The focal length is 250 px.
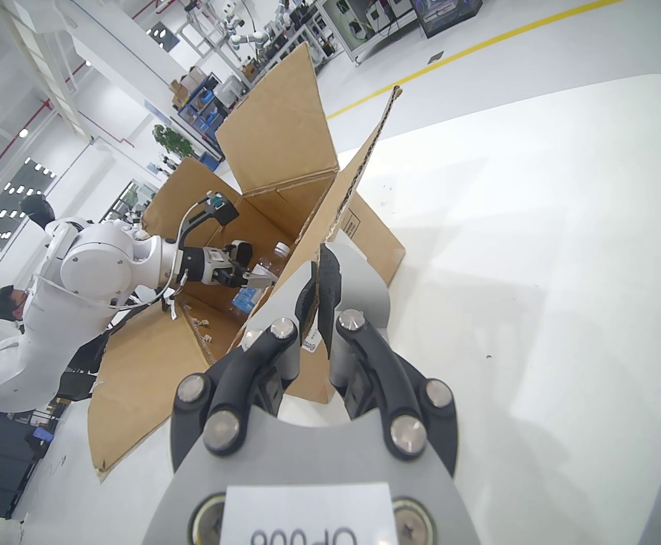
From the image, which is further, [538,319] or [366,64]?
[366,64]

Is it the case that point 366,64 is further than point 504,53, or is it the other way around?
point 366,64

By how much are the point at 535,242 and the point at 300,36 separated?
6217 mm

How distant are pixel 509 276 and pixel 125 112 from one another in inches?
334.08

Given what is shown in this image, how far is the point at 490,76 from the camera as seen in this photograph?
135.4cm

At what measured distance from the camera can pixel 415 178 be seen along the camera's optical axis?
16.24 inches

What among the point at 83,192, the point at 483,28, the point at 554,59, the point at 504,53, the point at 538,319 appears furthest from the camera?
the point at 83,192

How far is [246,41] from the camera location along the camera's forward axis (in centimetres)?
421.6

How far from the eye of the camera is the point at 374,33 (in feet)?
9.145

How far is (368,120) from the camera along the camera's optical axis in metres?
2.117

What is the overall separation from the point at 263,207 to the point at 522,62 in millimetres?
1829

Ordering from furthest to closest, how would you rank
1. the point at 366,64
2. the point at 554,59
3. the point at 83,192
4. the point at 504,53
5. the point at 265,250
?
1. the point at 83,192
2. the point at 366,64
3. the point at 504,53
4. the point at 554,59
5. the point at 265,250

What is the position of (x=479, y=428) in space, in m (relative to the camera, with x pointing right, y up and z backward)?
(0.141, -0.138, -0.202)

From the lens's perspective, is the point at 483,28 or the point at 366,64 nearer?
the point at 483,28

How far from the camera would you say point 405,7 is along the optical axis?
2.375 m

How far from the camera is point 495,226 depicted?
279mm

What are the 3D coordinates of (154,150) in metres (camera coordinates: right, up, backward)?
(-4.274, 3.131, -6.408)

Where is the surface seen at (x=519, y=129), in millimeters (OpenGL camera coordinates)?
(285, 194, -317)

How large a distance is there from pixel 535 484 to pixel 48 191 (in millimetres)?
9012

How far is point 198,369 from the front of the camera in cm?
24.0

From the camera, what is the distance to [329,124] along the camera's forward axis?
2724mm

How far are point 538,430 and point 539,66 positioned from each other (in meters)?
1.835

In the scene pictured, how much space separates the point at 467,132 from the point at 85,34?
278.88 inches
